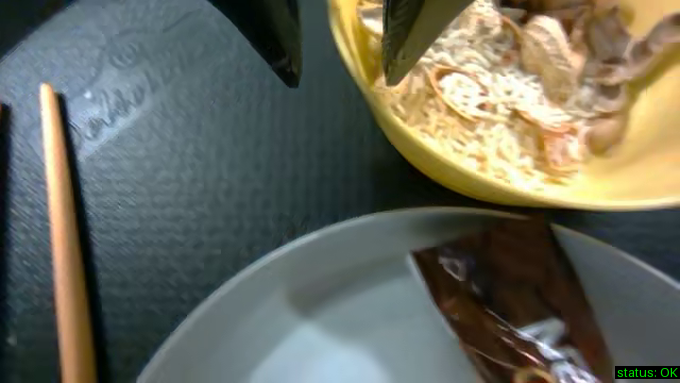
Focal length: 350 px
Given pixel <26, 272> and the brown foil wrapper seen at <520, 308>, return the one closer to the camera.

the brown foil wrapper seen at <520, 308>

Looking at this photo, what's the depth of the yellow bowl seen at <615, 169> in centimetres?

~10.3 centimeters

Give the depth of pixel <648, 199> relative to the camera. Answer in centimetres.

~8.8 centimeters

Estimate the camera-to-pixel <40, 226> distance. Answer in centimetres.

~12.8 centimeters

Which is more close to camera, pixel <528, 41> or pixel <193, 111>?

pixel <528, 41>

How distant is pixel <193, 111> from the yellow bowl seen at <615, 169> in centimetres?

~14.7 centimeters

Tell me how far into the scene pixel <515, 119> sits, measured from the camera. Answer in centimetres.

~11.0 centimeters

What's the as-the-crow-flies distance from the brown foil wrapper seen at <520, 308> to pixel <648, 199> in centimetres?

~4.3 centimeters

